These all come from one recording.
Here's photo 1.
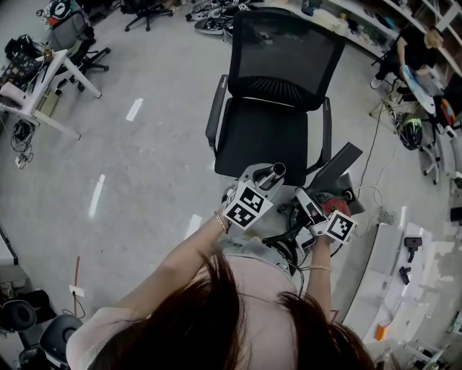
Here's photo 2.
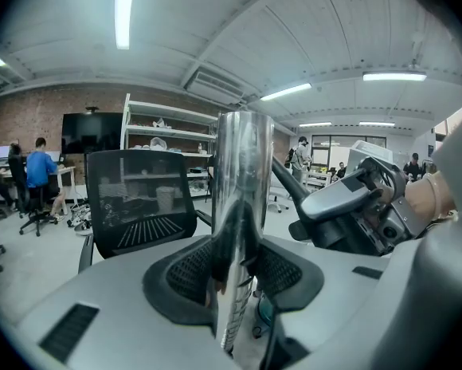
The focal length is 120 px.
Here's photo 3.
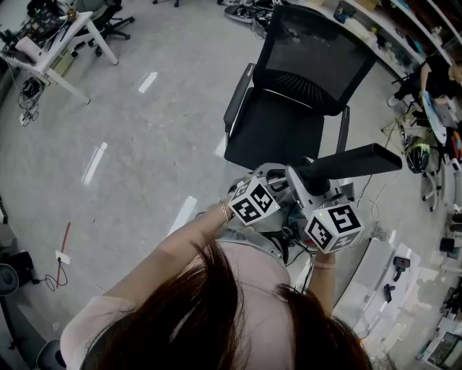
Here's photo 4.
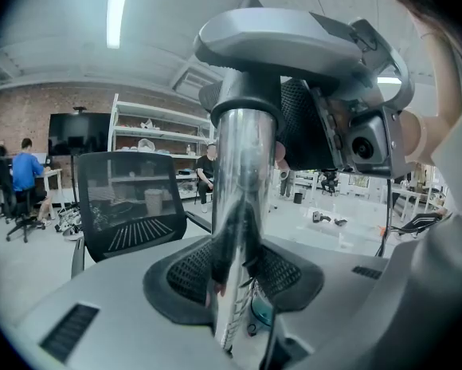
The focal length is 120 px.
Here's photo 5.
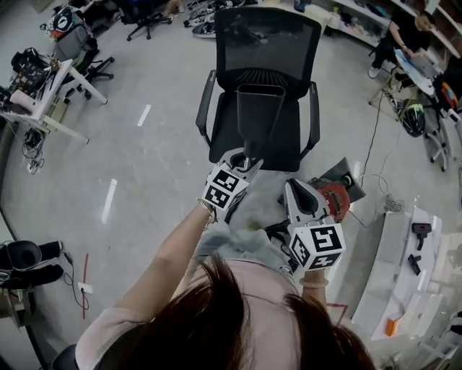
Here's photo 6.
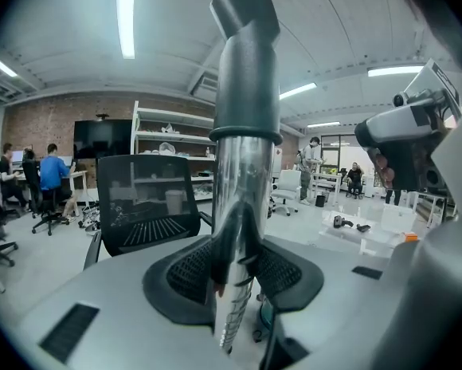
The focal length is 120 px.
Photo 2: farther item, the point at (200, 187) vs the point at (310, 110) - the point at (310, 110)
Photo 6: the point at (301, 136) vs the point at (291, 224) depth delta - 11.3ft
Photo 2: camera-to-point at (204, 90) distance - 8.2ft
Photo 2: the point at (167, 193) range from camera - 2.0ft
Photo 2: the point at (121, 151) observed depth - 1.5ft
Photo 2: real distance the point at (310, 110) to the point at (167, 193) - 17.3ft
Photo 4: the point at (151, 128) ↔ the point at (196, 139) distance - 3.4ft
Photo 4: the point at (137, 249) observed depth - 1.6ft
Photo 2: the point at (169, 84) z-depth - 7.4ft
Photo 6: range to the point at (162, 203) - 2.0ft
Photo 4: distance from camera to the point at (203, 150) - 11.4ft
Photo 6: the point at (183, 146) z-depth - 9.6ft
